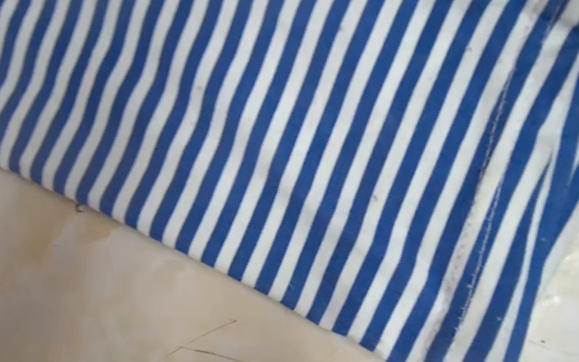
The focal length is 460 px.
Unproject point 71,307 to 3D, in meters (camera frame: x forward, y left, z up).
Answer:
(0.155, 0.078, -0.042)

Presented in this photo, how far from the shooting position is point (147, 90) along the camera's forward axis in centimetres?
16.0

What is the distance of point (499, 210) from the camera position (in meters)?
0.15

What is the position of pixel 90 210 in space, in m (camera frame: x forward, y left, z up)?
(0.157, 0.071, -0.010)

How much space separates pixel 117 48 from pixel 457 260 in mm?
131

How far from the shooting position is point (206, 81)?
0.520 feet

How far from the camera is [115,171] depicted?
0.16m

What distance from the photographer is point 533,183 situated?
0.15 meters

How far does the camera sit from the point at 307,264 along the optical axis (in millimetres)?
151

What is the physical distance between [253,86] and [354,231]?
0.06m

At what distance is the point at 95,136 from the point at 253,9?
0.07 meters

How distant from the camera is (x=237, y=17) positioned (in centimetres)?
16.0

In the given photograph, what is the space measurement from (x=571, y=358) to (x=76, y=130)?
17.4cm

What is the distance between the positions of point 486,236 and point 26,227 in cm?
15.6

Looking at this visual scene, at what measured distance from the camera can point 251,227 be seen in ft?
0.50

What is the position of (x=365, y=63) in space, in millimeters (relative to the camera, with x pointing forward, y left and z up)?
(156, -23, 34)

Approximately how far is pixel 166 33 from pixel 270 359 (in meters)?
0.11

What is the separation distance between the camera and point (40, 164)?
0.16 m
